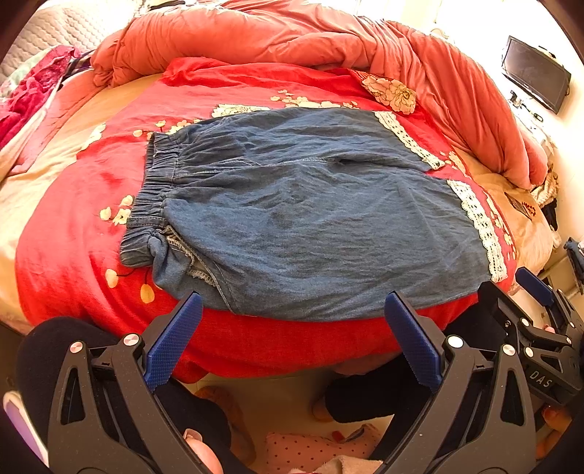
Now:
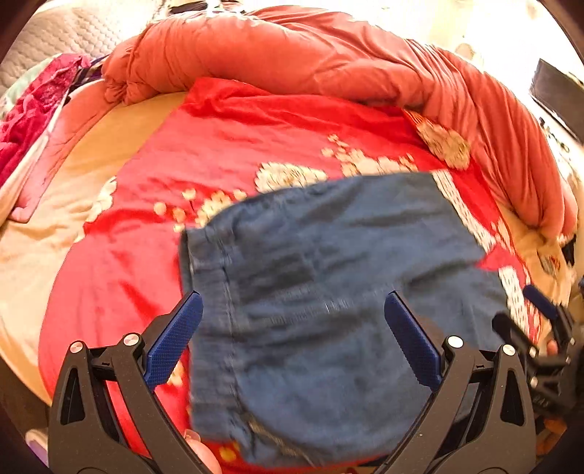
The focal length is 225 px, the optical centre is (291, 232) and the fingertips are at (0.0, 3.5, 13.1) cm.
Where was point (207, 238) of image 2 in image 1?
[168, 138]
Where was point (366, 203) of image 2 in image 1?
[301, 121]
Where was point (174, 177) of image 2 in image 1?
[150, 115]
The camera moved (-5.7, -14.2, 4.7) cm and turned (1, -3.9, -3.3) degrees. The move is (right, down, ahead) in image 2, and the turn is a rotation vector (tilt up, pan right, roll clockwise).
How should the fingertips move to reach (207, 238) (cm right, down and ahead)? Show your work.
Same point in image 1: (168, 138)
Lens distortion: too large to triangulate
Depth ≈ 22.7 cm
Right of the camera ≈ -8.9 cm
Down from the camera ≈ 0.6 cm
From the fingertips = (right, down, depth) − fingertips = (-8.9, 0.6, 22.7) − (0.0, 3.5, 13.1) = (-8.9, -2.9, 9.6) cm
Would closing now pinch that exact spot? no
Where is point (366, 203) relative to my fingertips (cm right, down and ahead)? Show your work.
Same point in image 1: (301, 121)
Lens distortion: too large to triangulate
Depth ≈ 30.9 cm
Right of the camera ≈ 10.8 cm
Down from the camera ≈ -4.2 cm
From the fingertips = (right, down, depth) − fingertips = (10.8, -4.2, 30.9) − (0.0, 3.5, 13.1) = (10.8, -7.7, 17.8) cm
Would closing now pinch that exact spot? no
